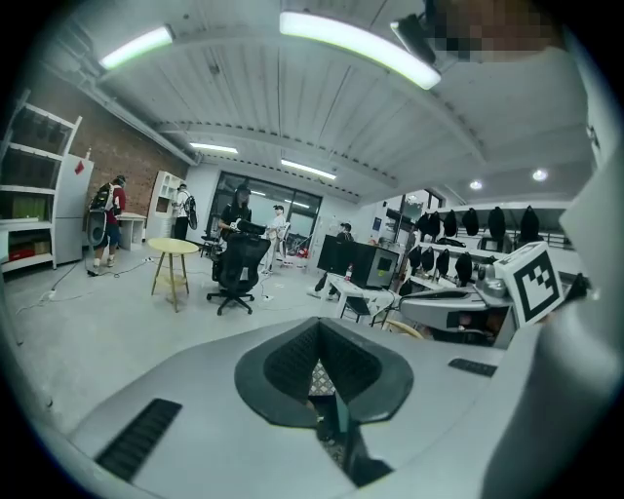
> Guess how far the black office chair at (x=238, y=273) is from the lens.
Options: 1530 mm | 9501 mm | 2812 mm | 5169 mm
1530 mm
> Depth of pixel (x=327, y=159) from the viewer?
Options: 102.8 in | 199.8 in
102.8 in
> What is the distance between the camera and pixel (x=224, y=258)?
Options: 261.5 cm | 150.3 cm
150.3 cm
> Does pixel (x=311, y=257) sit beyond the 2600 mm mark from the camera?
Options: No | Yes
Yes
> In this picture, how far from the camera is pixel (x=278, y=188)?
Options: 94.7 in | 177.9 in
177.9 in
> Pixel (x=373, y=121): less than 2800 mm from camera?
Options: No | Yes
Yes
